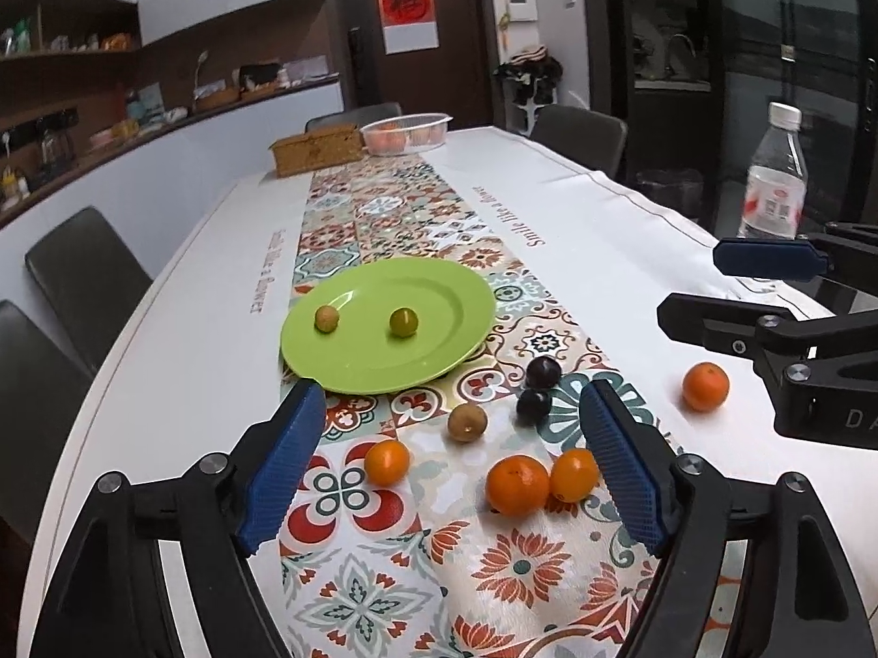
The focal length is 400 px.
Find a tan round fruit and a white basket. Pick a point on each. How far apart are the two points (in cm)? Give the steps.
Tan round fruit: pixel (465, 422), depth ≈ 27.0 cm
White basket: pixel (408, 134), depth ≈ 103.8 cm
Gap across the image ≈ 50.9 cm
Depth gap = 103.8 - 27.0 = 76.8 cm
Straight-line distance = sqrt(gap across the image^2 + depth gap^2) = sqrt(50.9^2 + 76.8^2) = 92.1 cm
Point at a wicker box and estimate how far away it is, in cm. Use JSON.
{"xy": [332, 146], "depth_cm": 104.5}
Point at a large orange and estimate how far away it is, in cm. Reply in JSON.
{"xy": [516, 484], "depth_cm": 21.3}
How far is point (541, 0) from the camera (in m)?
1.96
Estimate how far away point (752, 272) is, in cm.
15.1
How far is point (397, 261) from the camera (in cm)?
49.0
